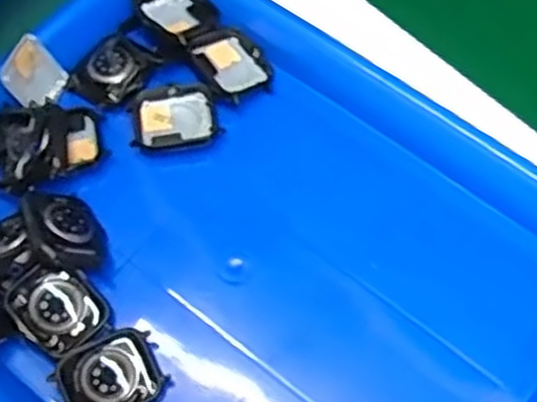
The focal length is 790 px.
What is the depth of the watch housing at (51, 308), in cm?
36.6
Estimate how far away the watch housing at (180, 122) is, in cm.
42.5
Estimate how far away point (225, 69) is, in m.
0.433
